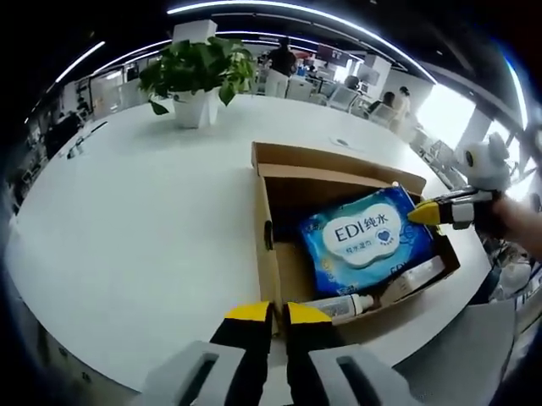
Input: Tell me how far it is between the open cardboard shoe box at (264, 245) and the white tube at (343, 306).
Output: 0.106 metres
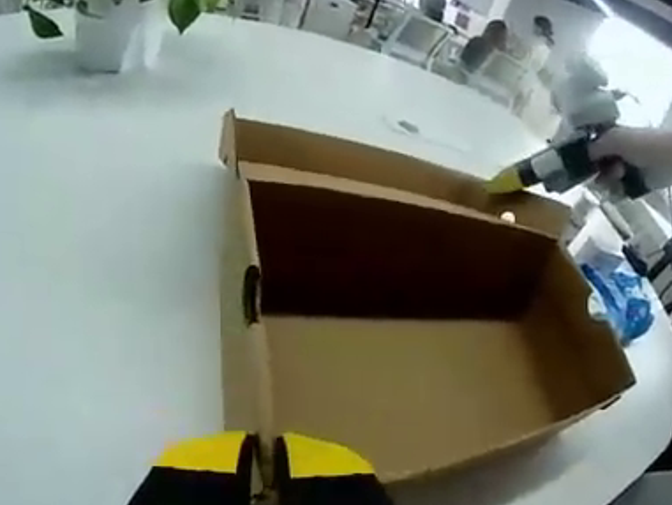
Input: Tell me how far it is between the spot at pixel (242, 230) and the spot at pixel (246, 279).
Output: 0.028 metres
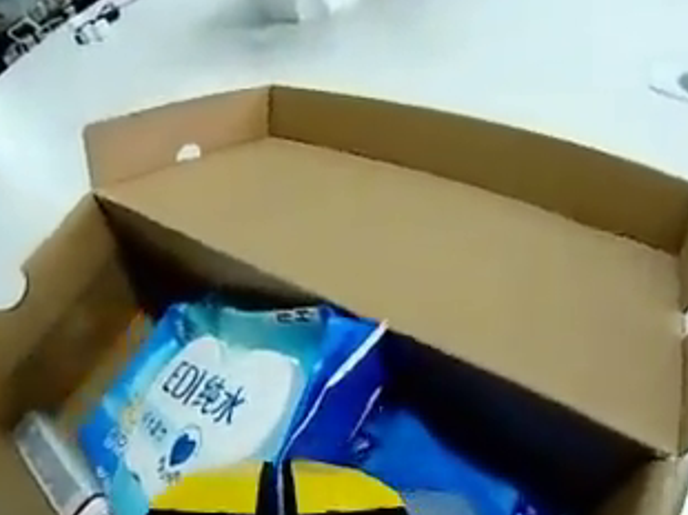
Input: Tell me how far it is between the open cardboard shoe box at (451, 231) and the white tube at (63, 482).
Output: 0.223 metres
